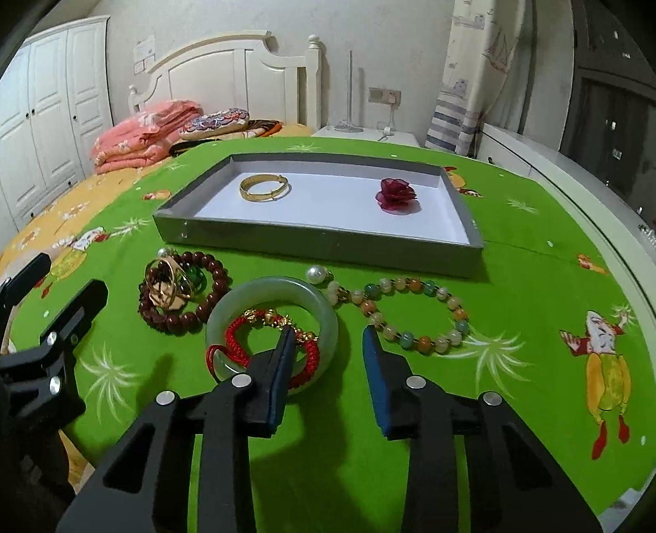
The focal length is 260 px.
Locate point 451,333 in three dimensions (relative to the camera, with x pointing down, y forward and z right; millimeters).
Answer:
(42, 142, 77)

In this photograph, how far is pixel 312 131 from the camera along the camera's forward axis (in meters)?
1.267

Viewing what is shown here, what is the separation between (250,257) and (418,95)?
1.406 meters

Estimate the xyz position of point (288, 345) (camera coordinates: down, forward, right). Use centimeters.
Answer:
(3.2, 10.1, -1.6)

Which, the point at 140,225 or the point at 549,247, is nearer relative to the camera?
the point at 549,247

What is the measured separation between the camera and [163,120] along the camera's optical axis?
1044mm

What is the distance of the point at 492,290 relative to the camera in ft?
0.581

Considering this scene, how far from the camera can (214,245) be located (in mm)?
212

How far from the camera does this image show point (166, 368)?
13.0 centimetres

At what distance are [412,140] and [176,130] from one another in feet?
4.255

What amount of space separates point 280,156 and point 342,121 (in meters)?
1.181

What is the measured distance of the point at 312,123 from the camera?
1.310m

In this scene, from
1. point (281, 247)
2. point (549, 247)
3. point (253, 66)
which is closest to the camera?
point (281, 247)

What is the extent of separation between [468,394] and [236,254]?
20.2 cm

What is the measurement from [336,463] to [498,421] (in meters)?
0.081

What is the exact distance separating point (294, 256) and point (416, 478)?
180 mm

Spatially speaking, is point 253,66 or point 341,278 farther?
point 253,66

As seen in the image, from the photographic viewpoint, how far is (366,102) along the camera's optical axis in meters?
1.199

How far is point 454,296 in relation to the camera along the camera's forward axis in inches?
6.48

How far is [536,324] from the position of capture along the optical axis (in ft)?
0.485

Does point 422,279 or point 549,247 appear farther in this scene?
point 549,247

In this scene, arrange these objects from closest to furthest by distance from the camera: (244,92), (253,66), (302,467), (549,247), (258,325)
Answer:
(302,467) < (258,325) < (549,247) < (253,66) < (244,92)

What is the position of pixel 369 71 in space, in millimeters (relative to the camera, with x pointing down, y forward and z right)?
(-1052, 1073, 219)
